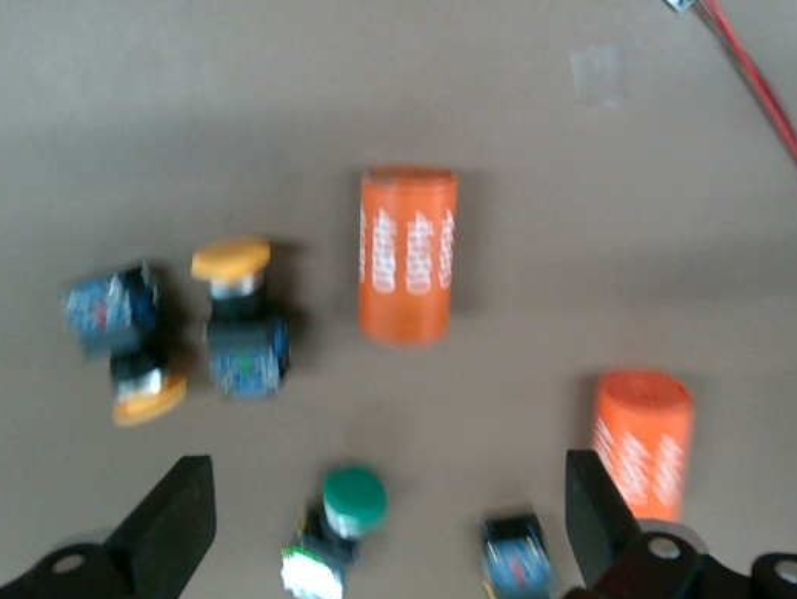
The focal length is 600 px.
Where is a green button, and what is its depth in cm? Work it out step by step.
Position in the image: (350, 510)
Endpoints: (337, 467), (369, 532)
Span in pixels = √((369 - 337)² + (532 - 467)²) = 72 px
True span ≈ 4.0 cm
Distance from the camera = focal length × true span / span in pixels = 600 × 4.0 / 72 = 33.3 cm
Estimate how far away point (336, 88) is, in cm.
29.5
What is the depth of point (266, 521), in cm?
37.3
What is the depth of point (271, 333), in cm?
30.9
